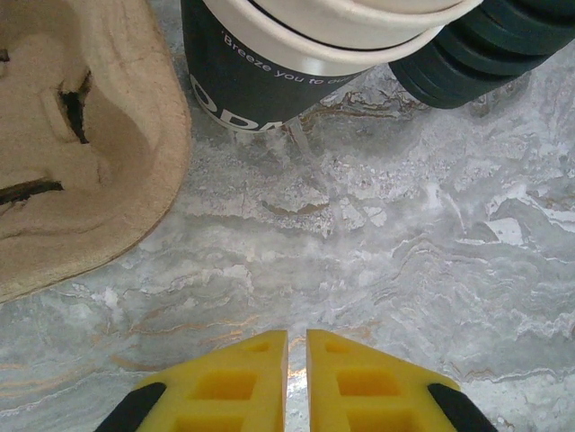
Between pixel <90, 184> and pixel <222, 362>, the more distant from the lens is pixel <90, 184>.
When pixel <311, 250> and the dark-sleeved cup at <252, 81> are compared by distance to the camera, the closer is the dark-sleeved cup at <252, 81>.
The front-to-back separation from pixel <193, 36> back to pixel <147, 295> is 5 cm.
